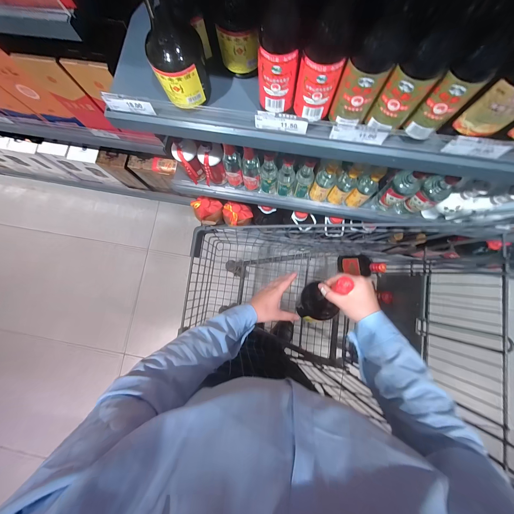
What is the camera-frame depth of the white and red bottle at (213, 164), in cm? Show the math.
Opposite edges: (204, 142), (209, 186)
Actual size parallel to the image plane ≈ 13.8 cm
Size in pixels = √((209 − 204)² + (186 − 142)²) = 44 px
Focal length ≈ 230 px
Distance = focal length × actual size / size in pixels = 230 × 13.8 / 44 = 72.1 cm
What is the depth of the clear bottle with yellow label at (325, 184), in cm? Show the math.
Opposite edges: (332, 161), (316, 201)
Actual size parallel to the image plane ≈ 13.3 cm
Size in pixels = √((332 − 316)² + (201 − 161)²) = 43 px
Distance = focal length × actual size / size in pixels = 230 × 13.3 / 43 = 71.1 cm
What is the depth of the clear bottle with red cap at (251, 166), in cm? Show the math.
Opposite edges: (251, 148), (250, 190)
Actual size parallel to the image plane ≈ 13.1 cm
Size in pixels = √((251 − 250)² + (190 − 148)²) = 42 px
Distance = focal length × actual size / size in pixels = 230 × 13.1 / 42 = 71.7 cm
